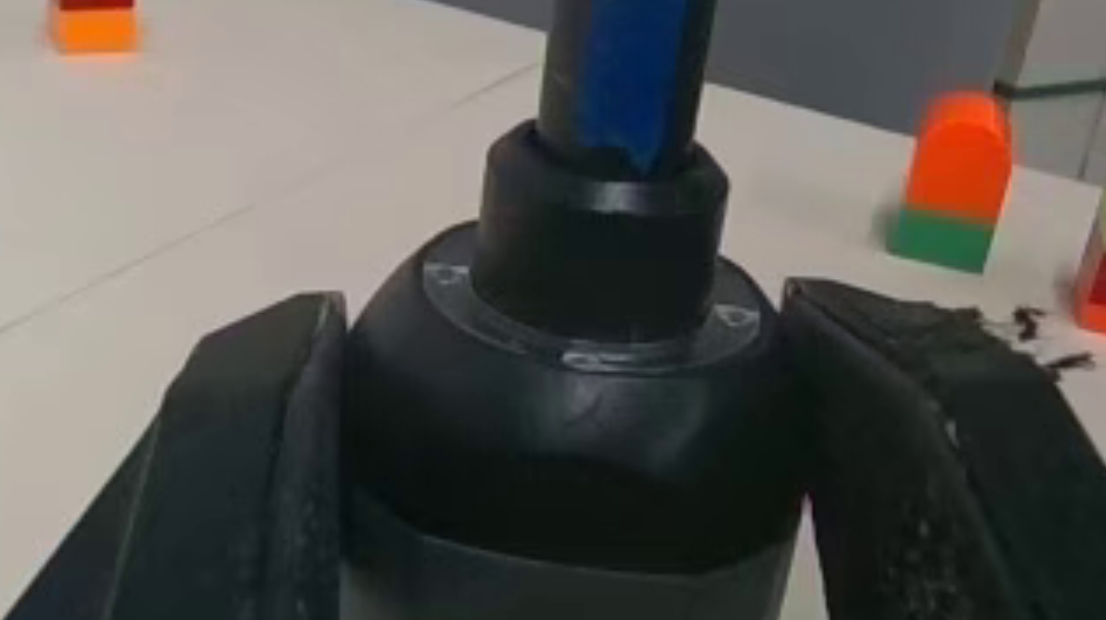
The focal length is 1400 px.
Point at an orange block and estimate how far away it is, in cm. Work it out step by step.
Location: (960, 166)
Edges: (951, 214), (977, 94)
Span in pixels = √((977 - 951)² + (214 - 94)²) = 123 px
Physical span ≈ 4.2 cm
Distance from the camera = focal length × physical span / span in pixels = 1400 × 4.2 / 123 = 47.8 cm
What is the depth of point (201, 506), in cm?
7.1
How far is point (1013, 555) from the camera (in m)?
0.066
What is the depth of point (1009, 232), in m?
0.504
